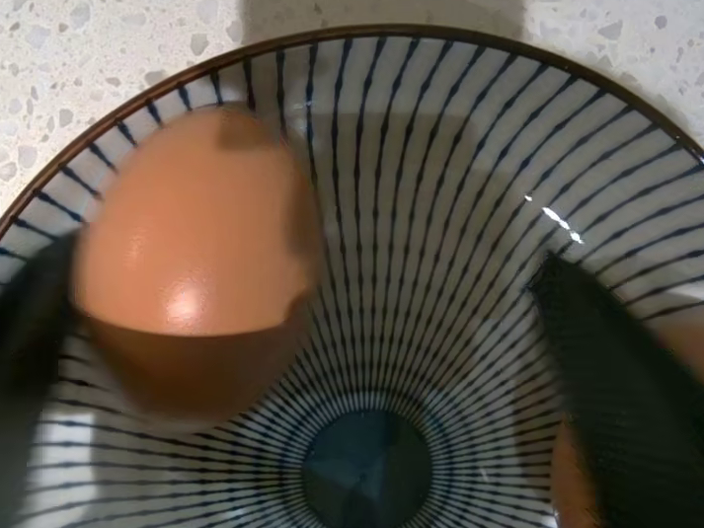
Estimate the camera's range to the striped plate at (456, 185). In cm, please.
Around 15.0 centimeters.
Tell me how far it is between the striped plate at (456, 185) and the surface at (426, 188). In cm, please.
Around 0.7 centimeters.
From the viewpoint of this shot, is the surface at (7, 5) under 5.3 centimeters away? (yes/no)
No.
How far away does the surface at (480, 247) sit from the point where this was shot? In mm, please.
Around 155 millimeters.
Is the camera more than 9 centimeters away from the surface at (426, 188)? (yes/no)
Yes.
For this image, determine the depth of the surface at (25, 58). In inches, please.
Around 5.2 inches.
